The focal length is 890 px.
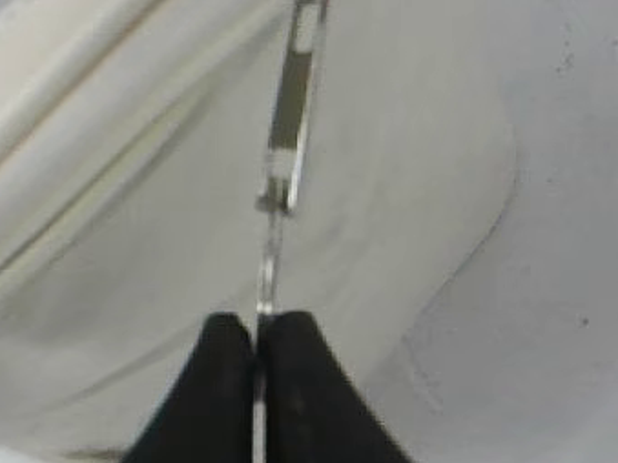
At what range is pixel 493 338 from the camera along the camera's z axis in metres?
0.214

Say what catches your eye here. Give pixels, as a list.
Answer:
- zip track [97, 192]

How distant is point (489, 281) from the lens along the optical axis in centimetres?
21.9

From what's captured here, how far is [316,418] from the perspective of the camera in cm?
9.2

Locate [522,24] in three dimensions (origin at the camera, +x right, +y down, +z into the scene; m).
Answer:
(0.058, -0.057, 0.248)

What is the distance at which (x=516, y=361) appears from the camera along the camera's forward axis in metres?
0.210

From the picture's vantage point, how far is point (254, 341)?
11.2 centimetres

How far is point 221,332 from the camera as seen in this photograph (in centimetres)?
11.2

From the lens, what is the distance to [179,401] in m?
0.095

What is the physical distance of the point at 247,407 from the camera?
9.7 cm

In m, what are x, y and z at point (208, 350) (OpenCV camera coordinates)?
(-0.012, 0.014, 0.106)
